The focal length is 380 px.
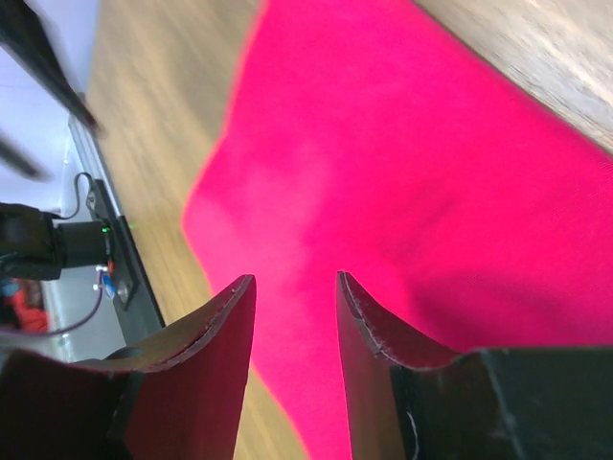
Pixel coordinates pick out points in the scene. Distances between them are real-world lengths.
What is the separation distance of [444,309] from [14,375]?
15.1cm

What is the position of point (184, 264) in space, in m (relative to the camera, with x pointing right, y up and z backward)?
(-0.123, -0.032, -0.376)

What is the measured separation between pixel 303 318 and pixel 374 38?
0.152 m

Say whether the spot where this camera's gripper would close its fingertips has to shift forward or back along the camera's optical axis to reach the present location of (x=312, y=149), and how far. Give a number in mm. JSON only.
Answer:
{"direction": "forward", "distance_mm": 58}

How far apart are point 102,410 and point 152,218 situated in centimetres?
41.2

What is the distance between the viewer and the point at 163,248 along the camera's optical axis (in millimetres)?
412

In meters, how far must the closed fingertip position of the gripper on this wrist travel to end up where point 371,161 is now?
0.071

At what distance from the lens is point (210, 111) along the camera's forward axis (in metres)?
0.310

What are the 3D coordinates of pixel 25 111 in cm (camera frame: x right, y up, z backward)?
(-47.3, 20.3, -62.5)

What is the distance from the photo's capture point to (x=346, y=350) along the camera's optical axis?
0.353 feet

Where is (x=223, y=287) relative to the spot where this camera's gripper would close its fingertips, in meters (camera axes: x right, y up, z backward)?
(-0.056, -0.020, -0.127)

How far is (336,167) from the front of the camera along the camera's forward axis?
19.6 centimetres

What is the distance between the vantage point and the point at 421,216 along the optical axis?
165mm

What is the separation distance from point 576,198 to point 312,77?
0.452ft

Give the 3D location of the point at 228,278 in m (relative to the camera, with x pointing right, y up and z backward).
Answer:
(-0.057, -0.032, -0.269)

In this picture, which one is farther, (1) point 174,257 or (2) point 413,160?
(1) point 174,257

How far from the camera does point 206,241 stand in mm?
281

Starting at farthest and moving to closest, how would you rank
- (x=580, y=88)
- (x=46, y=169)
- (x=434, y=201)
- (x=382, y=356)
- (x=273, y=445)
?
(x=46, y=169) > (x=273, y=445) > (x=434, y=201) > (x=580, y=88) > (x=382, y=356)

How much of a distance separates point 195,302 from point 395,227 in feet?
0.819

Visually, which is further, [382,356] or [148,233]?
[148,233]

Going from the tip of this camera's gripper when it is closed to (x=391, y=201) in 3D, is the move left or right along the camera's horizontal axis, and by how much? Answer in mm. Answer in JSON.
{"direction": "right", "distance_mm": 43}

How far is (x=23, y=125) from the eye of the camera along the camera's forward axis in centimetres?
64.2

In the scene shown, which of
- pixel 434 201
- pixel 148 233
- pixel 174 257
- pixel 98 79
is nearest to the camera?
pixel 434 201

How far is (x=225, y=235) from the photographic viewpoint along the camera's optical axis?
26.5cm

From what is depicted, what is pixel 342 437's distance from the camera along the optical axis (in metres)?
0.209

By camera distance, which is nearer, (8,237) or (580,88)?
(580,88)

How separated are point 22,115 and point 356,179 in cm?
69.1
